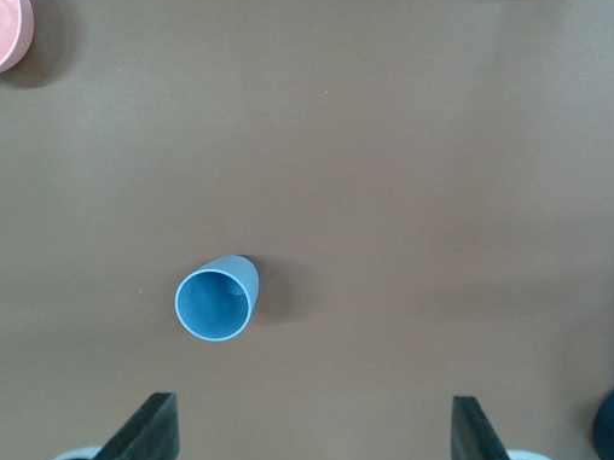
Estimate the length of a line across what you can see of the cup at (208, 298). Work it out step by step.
Actual size ≈ 8.1 cm
Endpoints: (175, 298), (256, 298)
Size in the image = 256 - 175 = 81 px
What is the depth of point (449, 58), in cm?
52.5
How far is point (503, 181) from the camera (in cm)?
55.3
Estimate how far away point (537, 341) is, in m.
0.595
